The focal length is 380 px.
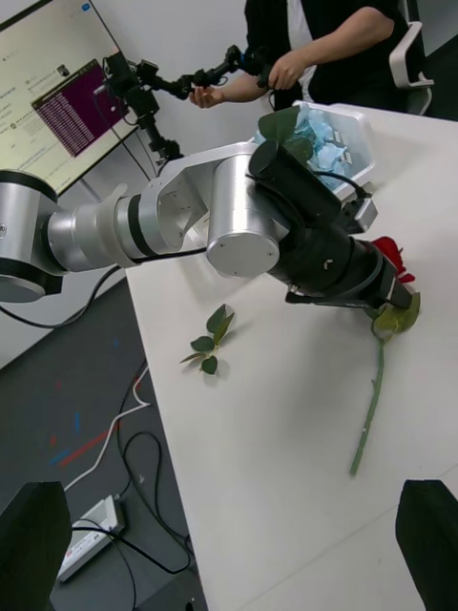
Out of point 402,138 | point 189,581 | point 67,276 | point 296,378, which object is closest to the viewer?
point 296,378

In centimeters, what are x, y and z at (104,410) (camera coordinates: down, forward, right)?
(52.3, 189.4, -60.6)

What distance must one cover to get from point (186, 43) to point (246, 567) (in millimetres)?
2475

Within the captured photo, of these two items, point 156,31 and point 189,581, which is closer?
point 189,581

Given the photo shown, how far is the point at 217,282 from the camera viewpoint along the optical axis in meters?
0.756

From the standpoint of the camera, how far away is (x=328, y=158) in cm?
68.1

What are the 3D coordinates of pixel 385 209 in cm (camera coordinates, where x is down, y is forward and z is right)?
(-16.6, 63.7, 27.4)

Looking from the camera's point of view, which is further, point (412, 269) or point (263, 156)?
point (412, 269)

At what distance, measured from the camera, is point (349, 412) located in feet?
1.441

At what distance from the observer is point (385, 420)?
0.412 meters

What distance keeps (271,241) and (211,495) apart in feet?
1.074

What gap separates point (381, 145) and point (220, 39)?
1874mm

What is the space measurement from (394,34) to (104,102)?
4.525 ft

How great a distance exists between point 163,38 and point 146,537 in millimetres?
2415

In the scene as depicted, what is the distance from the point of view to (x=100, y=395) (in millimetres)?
1984

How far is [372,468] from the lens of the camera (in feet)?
1.274

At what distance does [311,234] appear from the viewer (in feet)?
1.204

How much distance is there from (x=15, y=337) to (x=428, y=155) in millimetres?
2739

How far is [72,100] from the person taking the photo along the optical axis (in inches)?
71.30

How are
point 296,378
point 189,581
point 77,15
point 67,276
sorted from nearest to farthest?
point 296,378 → point 189,581 → point 77,15 → point 67,276

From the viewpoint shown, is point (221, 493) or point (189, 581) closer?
point (221, 493)

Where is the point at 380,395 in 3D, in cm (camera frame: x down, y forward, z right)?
(10.3, 43.4, 18.1)

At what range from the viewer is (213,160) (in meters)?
0.369
